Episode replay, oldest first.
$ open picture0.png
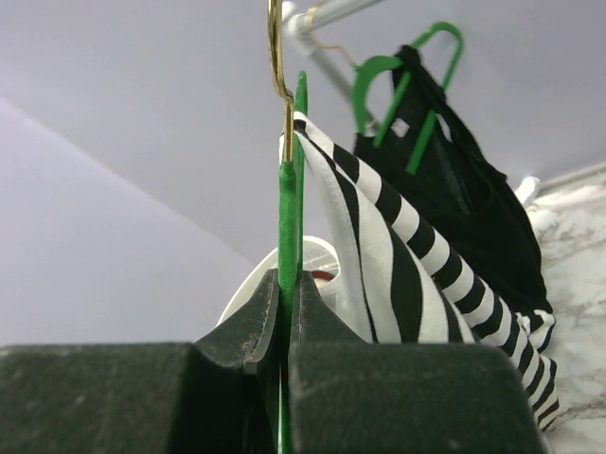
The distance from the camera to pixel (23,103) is 33.0 inches.
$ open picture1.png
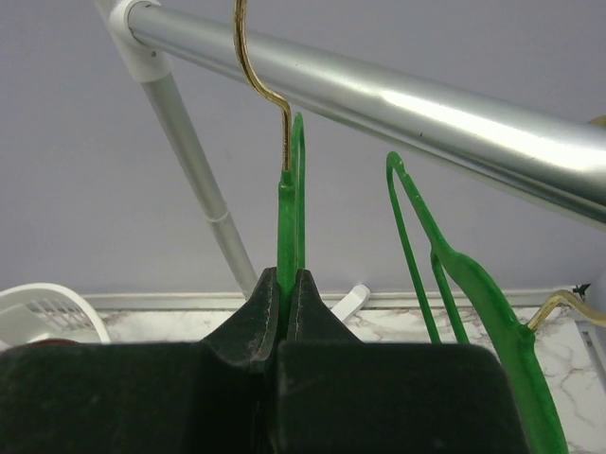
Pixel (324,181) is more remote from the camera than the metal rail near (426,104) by 15.6 inches.
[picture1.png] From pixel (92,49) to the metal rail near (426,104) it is 15.5 inches.
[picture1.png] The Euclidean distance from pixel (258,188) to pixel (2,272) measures 23.4 inches.
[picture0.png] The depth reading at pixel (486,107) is 25.2 inches.
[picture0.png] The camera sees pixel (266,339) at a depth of 3.2 inches.
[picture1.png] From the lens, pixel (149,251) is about 25.0 inches away.
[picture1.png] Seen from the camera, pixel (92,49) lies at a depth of 14.4 inches.
